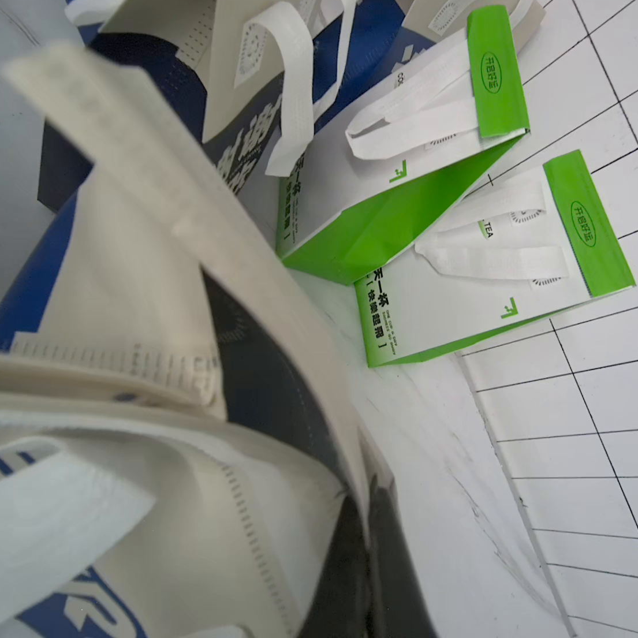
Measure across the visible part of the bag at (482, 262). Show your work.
True size ≈ 26.1 cm
Opposite edges: (359, 308), (606, 217)
Apparent size = sqrt((606 - 359)^2 + (308 - 217)^2) = 263 px
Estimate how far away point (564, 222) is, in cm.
32.4
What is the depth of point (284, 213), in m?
0.419
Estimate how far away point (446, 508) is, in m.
0.473
